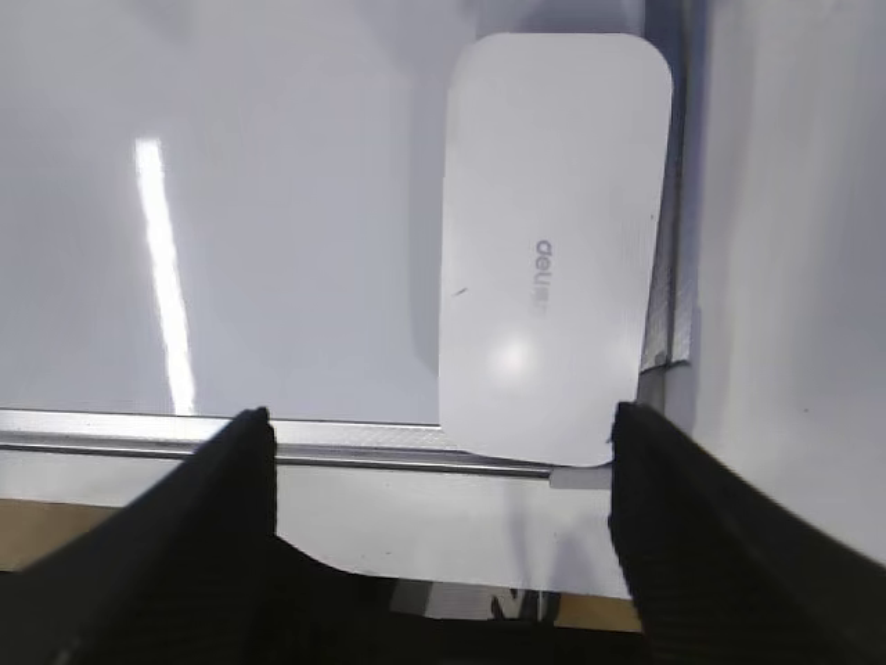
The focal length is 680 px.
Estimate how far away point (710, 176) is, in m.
0.22
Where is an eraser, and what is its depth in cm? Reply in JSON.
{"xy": [554, 263], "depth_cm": 20.5}
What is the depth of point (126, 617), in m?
0.07
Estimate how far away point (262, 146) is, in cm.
24.0
